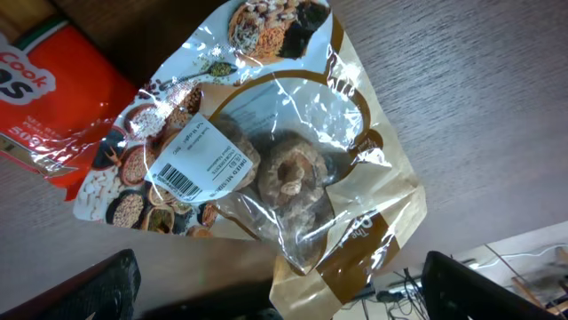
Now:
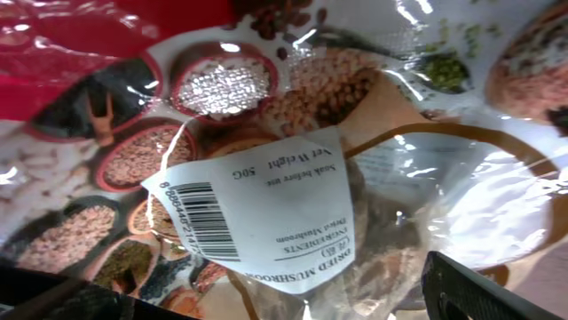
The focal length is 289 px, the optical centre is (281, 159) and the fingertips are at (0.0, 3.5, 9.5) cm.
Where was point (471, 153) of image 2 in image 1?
[275, 87]
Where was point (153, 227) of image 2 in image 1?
[163, 200]
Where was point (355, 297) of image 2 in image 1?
[278, 185]
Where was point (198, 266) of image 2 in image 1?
[198, 213]
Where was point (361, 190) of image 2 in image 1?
[235, 131]
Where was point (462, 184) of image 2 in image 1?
[285, 102]
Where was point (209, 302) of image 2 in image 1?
[215, 229]
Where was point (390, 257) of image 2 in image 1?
[287, 157]
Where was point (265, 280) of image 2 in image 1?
[217, 193]
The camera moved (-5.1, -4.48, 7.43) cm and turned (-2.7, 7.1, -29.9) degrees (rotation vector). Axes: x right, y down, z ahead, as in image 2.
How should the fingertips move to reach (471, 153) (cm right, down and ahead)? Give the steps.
Same point in image 1: (275, 87)
Lens distortion: small
Without the rotation = (275, 87) rotated by (2.7, -7.1, 29.9) degrees = (281, 70)
Disparity in x = 281 - 471 = -190 px
Pixels from centre = 281 - 281 = 0 px
Depth = (focal length * move right - pixels from centre * move ahead) / disparity = (289 * (-5.1) - 0 * 7.43) / (-190) = (-1473.9 - 0) / (-190) = -1473.9 / (-190) = 7.8 cm
Right of the camera = (x - centre x) * depth / focal length = (471 - 281) * 7.8 / 289 = 5.1 cm
Down from the camera = (y - centre y) * depth / focal length = (153 - 159) * 7.8 / 289 = -0.2 cm
Offset = (right, down, depth) - fingertips = (5.1, -0.2, 7.8) - (0.0, 3.5, 9.5) = (5.1, -3.7, -1.7) cm
If I closed now, would that point be between the fingertips? no
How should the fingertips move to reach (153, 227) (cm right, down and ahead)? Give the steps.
Same point in image 1: (163, 200)
Lens distortion: small
Without the rotation = (163, 200) rotated by (2.7, -7.1, 29.9) degrees = (119, 111)
Disparity in y = 111 - 227 = -116 px
Pixels from centre = 111 - 159 = -48 px
Depth = (focal length * move down - pixels from centre * move ahead) / disparity = (289 * (-4.48) - (-48) * 7.43) / (-116) = (-1294.72 - (-356.64)) / (-116) = -938.08 / (-116) = 8.1 cm
Right of the camera = (x - centre x) * depth / focal length = (153 - 281) * 8.1 / 289 = -3.6 cm
Down from the camera = (y - centre y) * depth / focal length = (227 - 159) * 8.1 / 289 = 1.9 cm
Offset = (right, down, depth) - fingertips = (-3.6, 1.9, 8.1) - (0.0, 3.5, 9.5) = (-3.6, -1.6, -1.4) cm
If I closed now, would that point be between the fingertips? no
